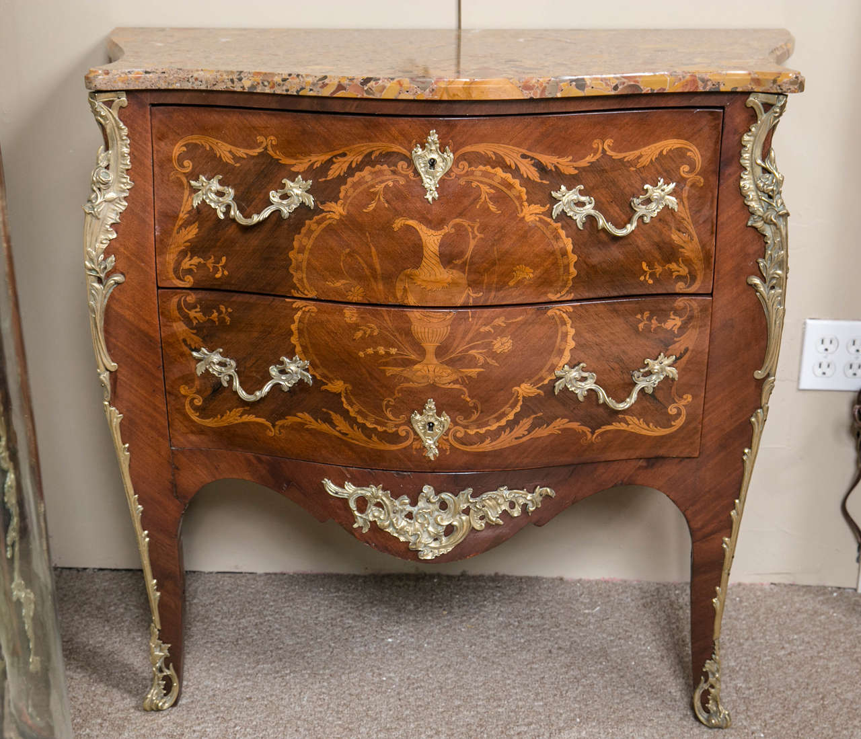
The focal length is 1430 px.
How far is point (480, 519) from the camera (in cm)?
195.8
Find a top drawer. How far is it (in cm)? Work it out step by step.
Pixel: (454, 236)
Edges: (157, 202), (712, 206)
Size in pixels = sqrt((712 - 157)^2 + (206 - 202)^2) = 555 px
Physical size: about 70.6 cm
Depth = focal length * physical size / size in pixels = 1430 * 70.6 / 555 = 181.9 cm
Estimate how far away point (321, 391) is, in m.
1.909
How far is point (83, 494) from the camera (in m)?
2.494
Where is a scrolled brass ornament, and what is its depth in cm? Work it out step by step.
Pixel: (771, 298)
Edges: (715, 724), (779, 96)
Size in pixels = sqrt((779 - 715)^2 + (724 - 96)^2) = 631 px
Physical size: about 81.8 cm
Depth = focal length * physical size / size in pixels = 1430 * 81.8 / 631 = 185.4 cm
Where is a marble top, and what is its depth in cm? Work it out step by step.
Pixel: (448, 64)
Edges: (91, 70), (799, 74)
Size in pixels = sqrt((799 - 91)^2 + (74 - 70)^2) = 708 px
Physical size: about 91.3 cm
Depth = focal length * physical size / size in pixels = 1430 * 91.3 / 708 = 184.4 cm
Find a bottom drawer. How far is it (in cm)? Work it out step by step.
Pixel: (435, 380)
Edges: (168, 376), (701, 384)
Size in pixels = sqrt((701 - 168)^2 + (384 - 376)^2) = 533 px
Physical size: about 70.8 cm
Depth = focal length * physical size / size in pixels = 1430 * 70.8 / 533 = 190.0 cm
